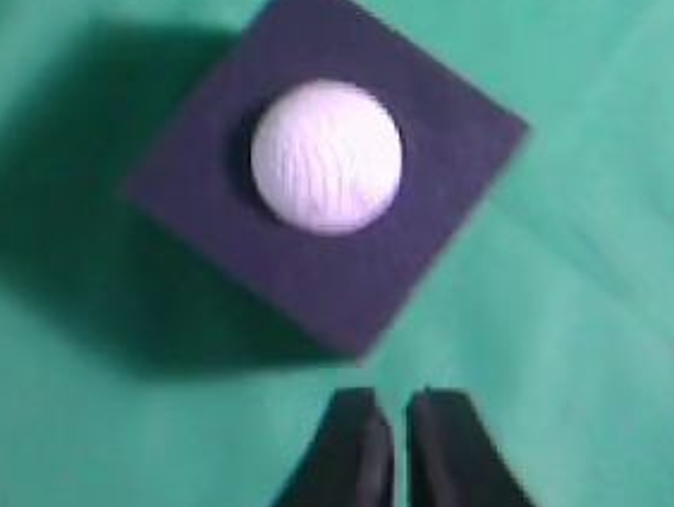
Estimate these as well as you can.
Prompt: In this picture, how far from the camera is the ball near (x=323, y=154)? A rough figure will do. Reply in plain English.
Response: Measured from the camera, the ball near (x=323, y=154) is 31 cm away.

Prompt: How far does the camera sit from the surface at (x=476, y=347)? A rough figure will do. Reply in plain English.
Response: Looking through the camera, the surface at (x=476, y=347) is about 40 cm away.

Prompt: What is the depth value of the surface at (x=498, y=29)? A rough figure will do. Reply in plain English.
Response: From where the picture was taken, the surface at (x=498, y=29) is about 41 cm away.

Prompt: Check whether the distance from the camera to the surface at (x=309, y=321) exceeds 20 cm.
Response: yes

